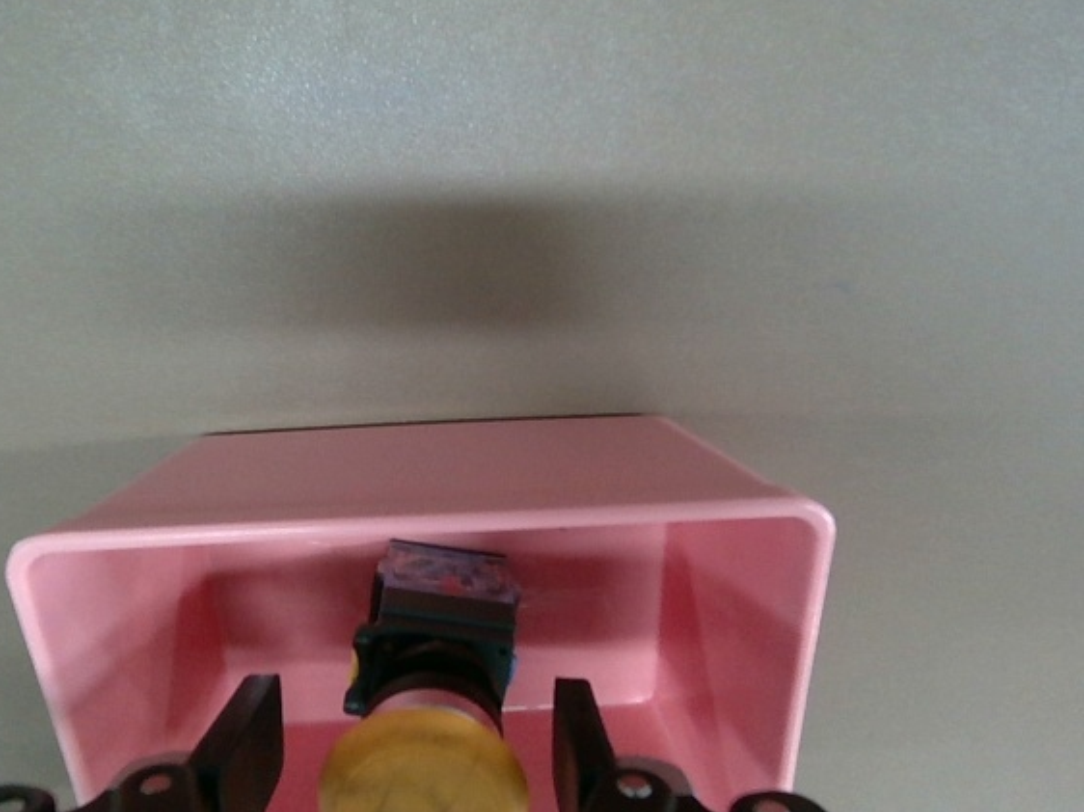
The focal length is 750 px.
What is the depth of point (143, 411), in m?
0.19
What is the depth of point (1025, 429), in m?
0.21
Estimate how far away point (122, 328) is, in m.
0.18
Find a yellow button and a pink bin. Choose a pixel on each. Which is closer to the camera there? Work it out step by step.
Yellow button: at (421, 793), depth ≈ 13.2 cm
Pink bin: at (670, 571), depth ≈ 20.9 cm
Depths: 13.2 < 20.9
Closer to the camera: yellow button
